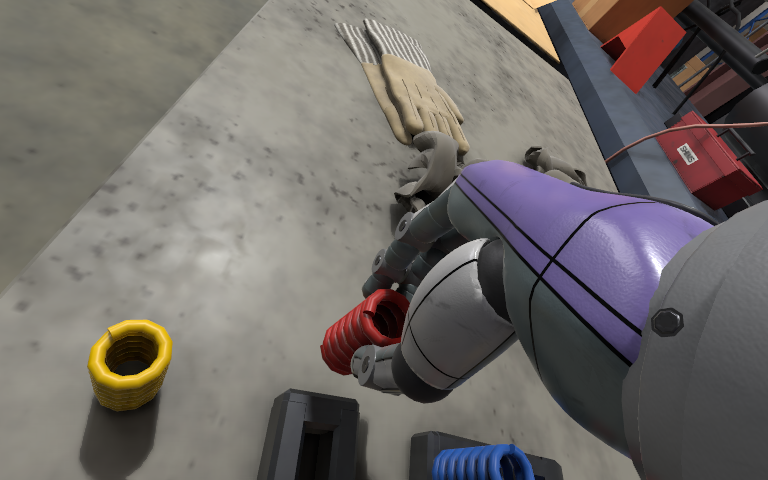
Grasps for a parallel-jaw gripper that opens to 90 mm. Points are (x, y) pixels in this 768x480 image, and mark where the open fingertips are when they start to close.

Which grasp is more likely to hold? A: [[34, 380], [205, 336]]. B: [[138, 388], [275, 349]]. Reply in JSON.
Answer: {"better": "A", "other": "finger_hits_object"}

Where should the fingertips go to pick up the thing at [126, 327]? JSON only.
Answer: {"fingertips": [[61, 381], [191, 357]]}

